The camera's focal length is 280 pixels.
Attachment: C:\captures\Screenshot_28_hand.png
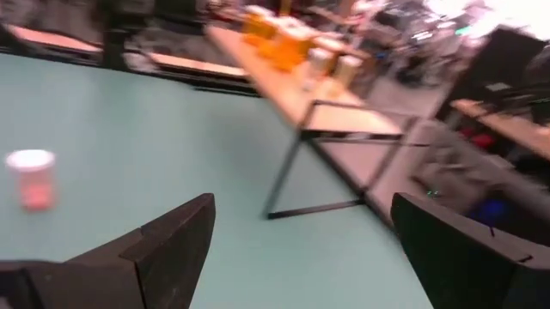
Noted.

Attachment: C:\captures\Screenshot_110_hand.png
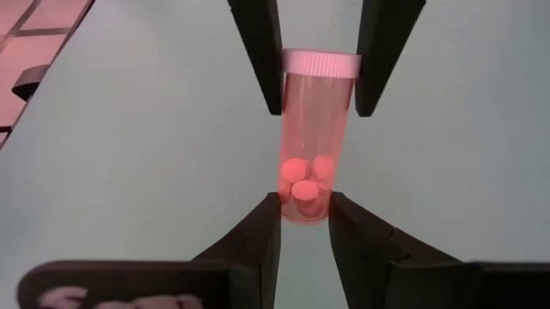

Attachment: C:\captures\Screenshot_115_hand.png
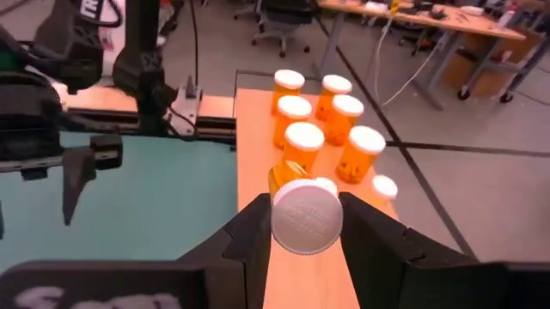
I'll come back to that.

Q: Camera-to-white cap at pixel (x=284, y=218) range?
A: 10 cm
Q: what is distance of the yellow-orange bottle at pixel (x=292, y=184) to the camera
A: 10 cm
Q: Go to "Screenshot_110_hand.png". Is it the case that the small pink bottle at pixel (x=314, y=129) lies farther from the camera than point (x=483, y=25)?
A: no
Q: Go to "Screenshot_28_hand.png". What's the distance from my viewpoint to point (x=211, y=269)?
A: 29 cm
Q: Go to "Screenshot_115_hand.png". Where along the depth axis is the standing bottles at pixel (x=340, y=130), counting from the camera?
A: 41 cm
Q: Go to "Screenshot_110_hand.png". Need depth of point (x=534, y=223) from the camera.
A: 16 cm
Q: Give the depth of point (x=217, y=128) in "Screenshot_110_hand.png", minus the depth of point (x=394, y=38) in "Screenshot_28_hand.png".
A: -339 cm
